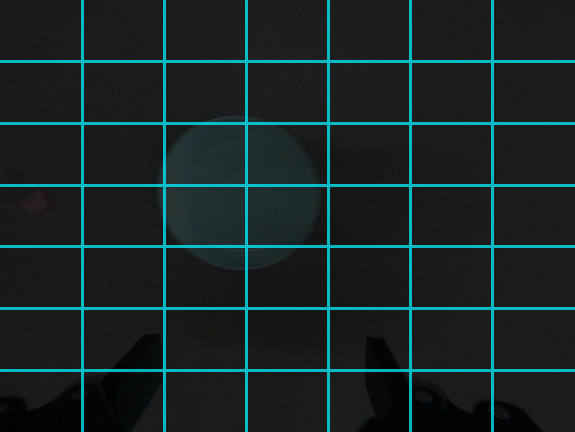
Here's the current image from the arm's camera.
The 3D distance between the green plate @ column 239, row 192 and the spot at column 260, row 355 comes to 26.1 cm.
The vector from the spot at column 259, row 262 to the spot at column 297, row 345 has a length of 15.8 cm.
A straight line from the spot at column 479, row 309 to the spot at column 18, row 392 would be 75.1 cm long.
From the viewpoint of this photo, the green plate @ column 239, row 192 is 45.3 cm away.
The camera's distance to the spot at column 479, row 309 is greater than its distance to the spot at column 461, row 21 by 11.4 cm.
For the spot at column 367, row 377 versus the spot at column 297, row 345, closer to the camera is the spot at column 367, row 377.
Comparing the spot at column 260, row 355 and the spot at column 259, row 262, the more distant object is the spot at column 260, row 355.
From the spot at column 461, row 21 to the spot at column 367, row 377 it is 40.8 cm.
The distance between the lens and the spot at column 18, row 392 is 57.9 cm.
